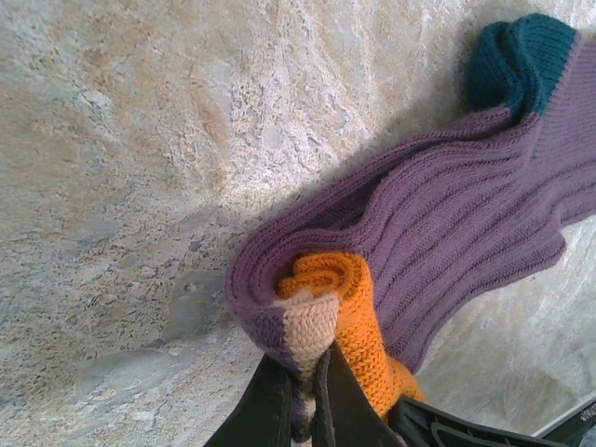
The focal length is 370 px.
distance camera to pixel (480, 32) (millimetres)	114
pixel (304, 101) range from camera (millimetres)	94
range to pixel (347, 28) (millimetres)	93
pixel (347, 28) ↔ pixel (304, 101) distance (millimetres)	22
